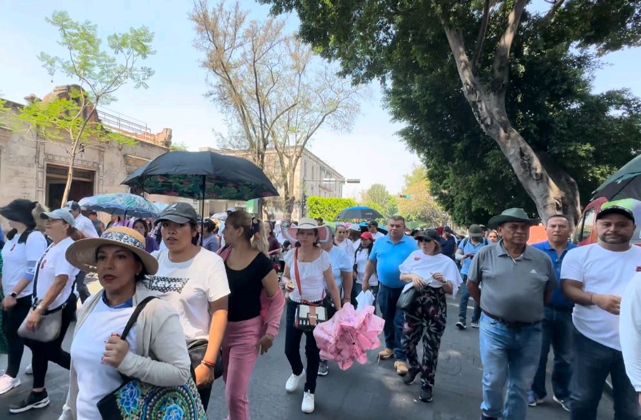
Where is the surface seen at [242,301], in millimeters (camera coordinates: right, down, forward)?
(-618, 725, 2693)

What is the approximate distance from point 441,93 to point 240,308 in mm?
11717

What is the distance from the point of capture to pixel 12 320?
340 centimetres

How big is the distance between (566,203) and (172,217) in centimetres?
976

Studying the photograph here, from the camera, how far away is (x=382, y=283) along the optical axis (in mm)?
4836

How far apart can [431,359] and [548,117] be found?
425 inches

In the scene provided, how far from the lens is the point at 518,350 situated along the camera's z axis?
113 inches

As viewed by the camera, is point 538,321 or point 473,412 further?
point 473,412

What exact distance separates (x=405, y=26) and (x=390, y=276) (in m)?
7.80

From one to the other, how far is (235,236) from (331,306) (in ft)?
5.09

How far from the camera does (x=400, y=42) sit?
401 inches

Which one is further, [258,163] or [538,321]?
[258,163]

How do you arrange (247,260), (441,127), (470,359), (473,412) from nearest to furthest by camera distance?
(247,260)
(473,412)
(470,359)
(441,127)

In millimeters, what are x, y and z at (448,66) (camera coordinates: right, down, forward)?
(3963, -4442, 10570)

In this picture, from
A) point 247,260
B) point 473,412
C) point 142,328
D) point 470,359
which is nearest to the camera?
point 142,328

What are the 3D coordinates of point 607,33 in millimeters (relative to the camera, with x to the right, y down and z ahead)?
(8021, -4953, 9555)

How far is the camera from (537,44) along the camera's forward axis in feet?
34.8

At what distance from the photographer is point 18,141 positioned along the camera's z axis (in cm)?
1639

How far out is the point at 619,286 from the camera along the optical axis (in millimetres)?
2506

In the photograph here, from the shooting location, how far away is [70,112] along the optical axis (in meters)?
15.6

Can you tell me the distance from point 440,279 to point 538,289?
1.15m

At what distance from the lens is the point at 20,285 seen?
334 centimetres
